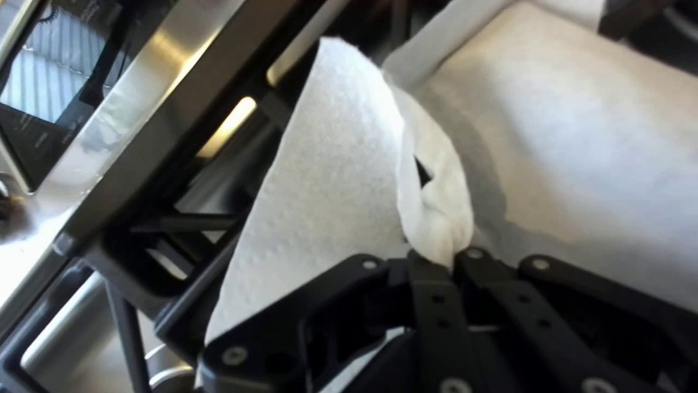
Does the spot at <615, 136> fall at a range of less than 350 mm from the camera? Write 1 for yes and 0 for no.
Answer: 1
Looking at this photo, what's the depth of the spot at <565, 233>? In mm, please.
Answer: 163 mm
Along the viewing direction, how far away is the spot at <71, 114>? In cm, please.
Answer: 23.0 cm
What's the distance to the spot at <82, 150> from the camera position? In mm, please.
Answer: 223 mm
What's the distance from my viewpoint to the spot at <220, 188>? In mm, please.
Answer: 256 mm
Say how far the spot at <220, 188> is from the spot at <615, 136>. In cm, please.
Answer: 21.2 cm
